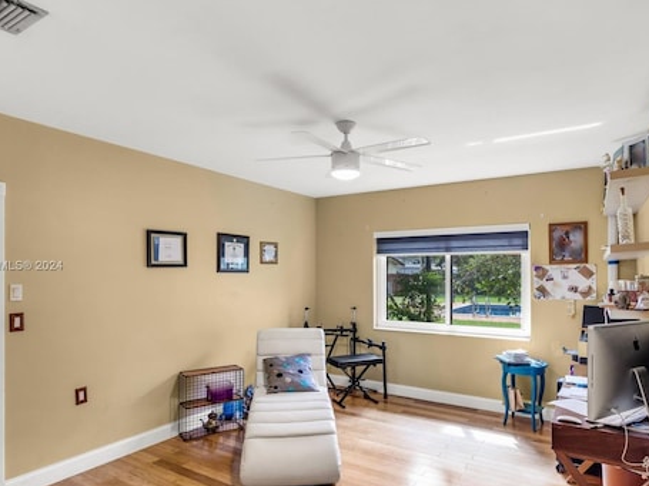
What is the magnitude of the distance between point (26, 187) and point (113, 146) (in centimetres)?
72

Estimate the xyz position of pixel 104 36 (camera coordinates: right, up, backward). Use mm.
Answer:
(-937, 879, -1897)

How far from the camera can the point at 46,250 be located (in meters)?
2.96

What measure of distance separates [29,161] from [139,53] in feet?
4.75

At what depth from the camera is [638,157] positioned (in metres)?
2.22

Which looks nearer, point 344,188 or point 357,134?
point 357,134

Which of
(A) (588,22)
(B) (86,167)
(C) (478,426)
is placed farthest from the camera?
(C) (478,426)

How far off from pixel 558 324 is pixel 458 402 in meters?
1.31

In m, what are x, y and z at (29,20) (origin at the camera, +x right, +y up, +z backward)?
(-1.18, 0.89, -1.79)

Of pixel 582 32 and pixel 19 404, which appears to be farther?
pixel 19 404

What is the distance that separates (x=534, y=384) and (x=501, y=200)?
1.83m

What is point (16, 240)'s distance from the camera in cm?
282

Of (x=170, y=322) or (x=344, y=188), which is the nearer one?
(x=170, y=322)

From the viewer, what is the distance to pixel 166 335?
12.2 feet

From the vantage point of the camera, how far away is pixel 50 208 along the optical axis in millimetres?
3001

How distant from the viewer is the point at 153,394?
3.56 m

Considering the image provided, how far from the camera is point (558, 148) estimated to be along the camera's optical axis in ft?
11.1

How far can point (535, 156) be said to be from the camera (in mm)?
3576

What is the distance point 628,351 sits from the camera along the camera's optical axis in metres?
1.89

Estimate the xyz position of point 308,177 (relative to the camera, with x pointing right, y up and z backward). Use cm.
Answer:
(-16, 68, -449)

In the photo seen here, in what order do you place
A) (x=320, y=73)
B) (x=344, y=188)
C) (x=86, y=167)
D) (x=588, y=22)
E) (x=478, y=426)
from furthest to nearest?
(x=344, y=188), (x=478, y=426), (x=86, y=167), (x=320, y=73), (x=588, y=22)

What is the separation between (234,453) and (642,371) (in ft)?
9.32

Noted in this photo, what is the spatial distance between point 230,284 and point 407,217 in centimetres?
213
